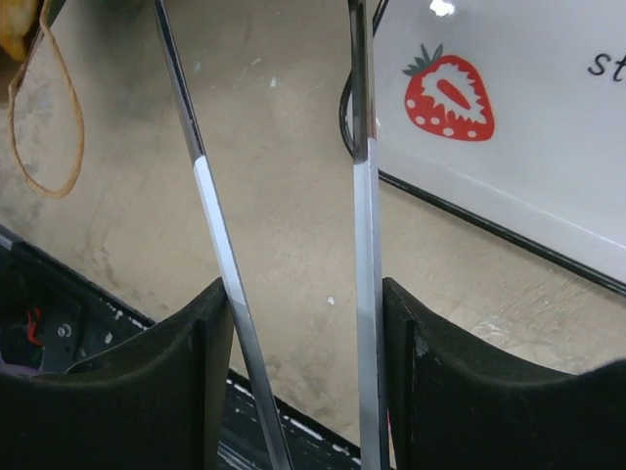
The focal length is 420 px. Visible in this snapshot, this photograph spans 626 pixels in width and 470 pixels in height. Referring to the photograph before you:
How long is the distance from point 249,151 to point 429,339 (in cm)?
26.0

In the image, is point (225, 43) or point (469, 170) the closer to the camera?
point (469, 170)

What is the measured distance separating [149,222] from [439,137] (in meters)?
0.256

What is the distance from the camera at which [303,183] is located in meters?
0.308

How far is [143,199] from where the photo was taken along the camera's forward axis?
0.375 meters

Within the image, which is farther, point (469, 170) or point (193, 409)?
point (469, 170)

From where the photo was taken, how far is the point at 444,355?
7.9cm

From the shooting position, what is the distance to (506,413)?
51 mm

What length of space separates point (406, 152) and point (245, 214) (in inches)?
5.25

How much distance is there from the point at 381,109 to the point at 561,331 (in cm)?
17.5

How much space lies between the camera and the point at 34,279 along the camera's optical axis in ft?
1.424

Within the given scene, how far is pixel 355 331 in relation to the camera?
0.304 meters

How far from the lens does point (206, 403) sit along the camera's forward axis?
0.328 feet

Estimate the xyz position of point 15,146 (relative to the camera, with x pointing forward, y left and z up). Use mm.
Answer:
(433, 309, 92)

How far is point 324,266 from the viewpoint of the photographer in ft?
1.013

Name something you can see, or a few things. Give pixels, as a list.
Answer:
- thin tan string handle [50,127]

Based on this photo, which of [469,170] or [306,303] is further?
[306,303]

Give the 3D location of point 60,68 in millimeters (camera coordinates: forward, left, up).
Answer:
(399, 241, 159)
